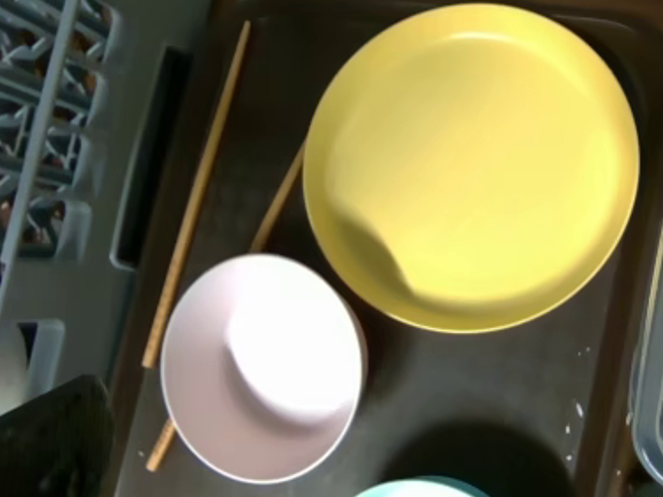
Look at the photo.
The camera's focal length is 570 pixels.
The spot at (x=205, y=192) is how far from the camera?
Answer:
Depth: 15.4 inches.
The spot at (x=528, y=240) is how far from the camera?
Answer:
Depth: 12.2 inches.
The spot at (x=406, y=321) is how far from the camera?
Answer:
Depth: 12.6 inches.
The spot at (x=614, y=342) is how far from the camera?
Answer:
Depth: 11.4 inches.
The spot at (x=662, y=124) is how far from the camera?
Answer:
Depth: 11.5 inches.
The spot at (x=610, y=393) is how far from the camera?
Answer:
Depth: 11.4 inches.
